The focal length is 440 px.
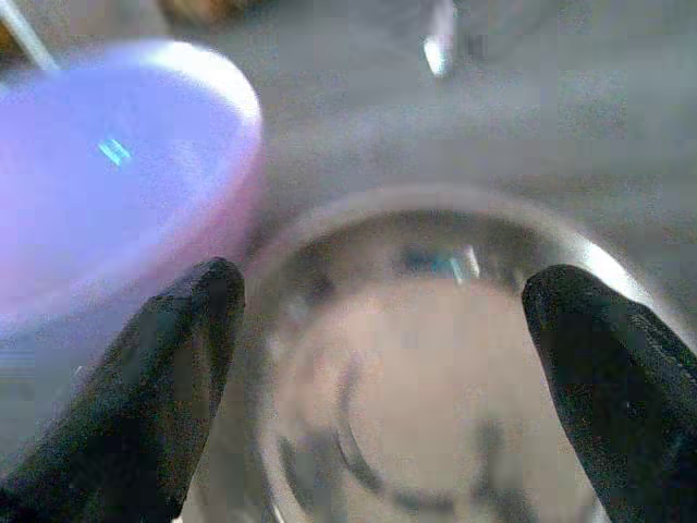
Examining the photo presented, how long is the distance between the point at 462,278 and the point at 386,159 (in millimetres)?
86

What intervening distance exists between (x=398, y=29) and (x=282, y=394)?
264mm

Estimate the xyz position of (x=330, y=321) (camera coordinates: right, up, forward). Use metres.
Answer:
(-0.007, -0.024, 0.162)

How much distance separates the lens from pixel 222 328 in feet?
0.279

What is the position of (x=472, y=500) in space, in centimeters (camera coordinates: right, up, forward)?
(3.5, -7.0, 12.5)

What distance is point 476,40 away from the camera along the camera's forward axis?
285mm

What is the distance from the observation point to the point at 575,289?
84 mm

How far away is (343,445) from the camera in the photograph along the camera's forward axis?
0.452 feet

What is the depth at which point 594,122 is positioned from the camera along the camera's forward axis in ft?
0.742

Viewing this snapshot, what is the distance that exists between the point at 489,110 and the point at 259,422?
19.7 centimetres

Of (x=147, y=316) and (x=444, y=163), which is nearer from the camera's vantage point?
(x=147, y=316)

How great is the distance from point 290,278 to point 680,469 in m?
0.133

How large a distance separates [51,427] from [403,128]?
0.218m

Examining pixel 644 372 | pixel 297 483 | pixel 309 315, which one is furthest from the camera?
pixel 309 315

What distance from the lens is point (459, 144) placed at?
0.743 ft

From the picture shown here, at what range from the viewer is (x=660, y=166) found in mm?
200

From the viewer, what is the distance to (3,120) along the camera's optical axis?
0.176 metres

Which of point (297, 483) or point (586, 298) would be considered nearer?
point (586, 298)

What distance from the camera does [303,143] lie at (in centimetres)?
24.1

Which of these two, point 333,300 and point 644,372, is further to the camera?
point 333,300

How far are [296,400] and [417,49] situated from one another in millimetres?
239

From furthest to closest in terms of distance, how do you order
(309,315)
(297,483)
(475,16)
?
1. (475,16)
2. (309,315)
3. (297,483)

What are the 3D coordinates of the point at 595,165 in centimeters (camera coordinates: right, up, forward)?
(11.6, 4.3, 20.6)
